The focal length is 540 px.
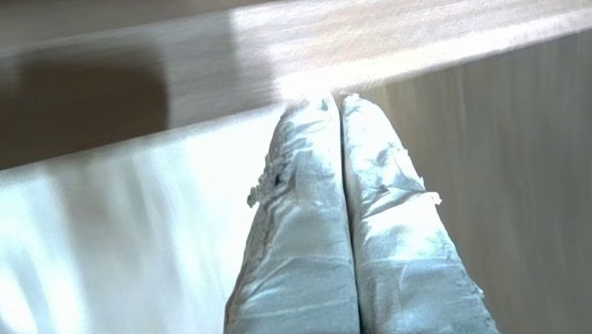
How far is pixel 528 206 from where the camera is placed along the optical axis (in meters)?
0.375

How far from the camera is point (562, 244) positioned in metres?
0.356

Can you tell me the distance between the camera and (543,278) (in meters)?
0.380

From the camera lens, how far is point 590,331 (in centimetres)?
35.3

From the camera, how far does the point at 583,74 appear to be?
305 mm

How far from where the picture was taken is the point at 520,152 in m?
0.366

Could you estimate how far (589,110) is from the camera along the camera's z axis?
310 millimetres

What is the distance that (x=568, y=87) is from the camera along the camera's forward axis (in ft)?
1.041
